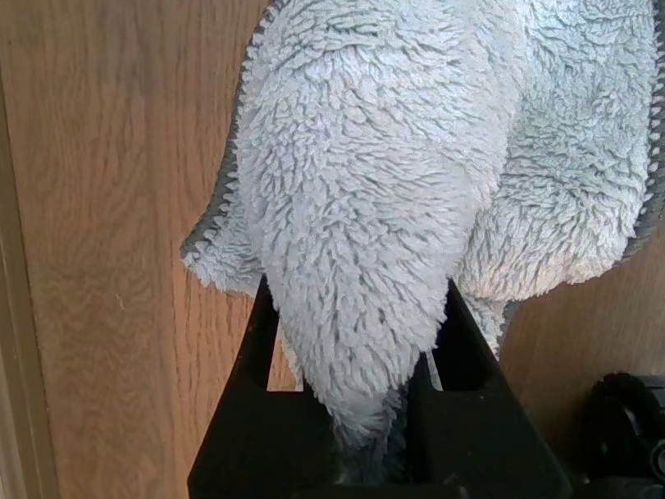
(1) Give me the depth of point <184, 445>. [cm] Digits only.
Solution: 57.6
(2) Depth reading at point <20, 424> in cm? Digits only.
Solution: 49.4
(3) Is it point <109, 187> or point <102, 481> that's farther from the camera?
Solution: point <102, 481>
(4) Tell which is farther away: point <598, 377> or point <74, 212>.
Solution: point <598, 377>
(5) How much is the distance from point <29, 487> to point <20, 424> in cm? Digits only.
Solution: 8.0
